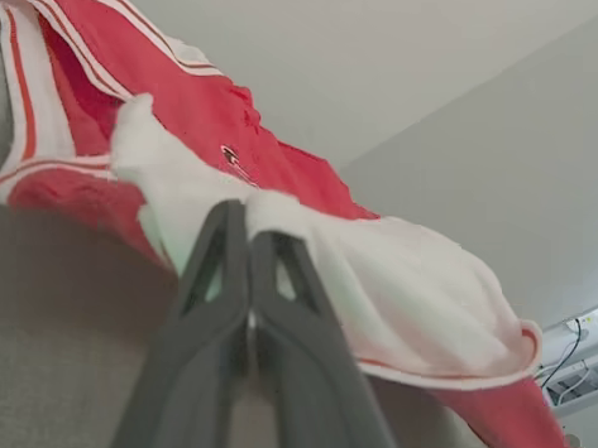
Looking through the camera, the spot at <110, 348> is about 23.3 cm away.
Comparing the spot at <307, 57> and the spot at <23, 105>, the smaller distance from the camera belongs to the spot at <23, 105>.
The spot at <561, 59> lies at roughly 78.0 cm from the camera.
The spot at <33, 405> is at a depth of 19.6 cm.
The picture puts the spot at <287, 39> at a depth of 69.1 cm.
